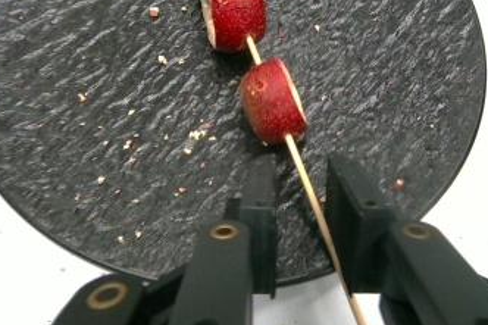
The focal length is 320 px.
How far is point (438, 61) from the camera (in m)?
0.134
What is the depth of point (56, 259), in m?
0.116
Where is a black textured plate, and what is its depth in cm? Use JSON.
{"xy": [378, 47], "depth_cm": 14.1}
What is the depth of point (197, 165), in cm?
11.9
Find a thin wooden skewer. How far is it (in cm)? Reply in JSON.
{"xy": [318, 206], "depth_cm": 9.1}
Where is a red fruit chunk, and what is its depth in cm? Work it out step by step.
Location: (269, 96)
Edge pixels: (244, 111), (297, 94)
Span in pixels = sqrt((297 - 244)^2 + (111 - 94)^2) = 56 px
True span: about 2.0 cm
Distance = focal length * true span / span in pixels = 320 * 2.0 / 56 = 11.4 cm
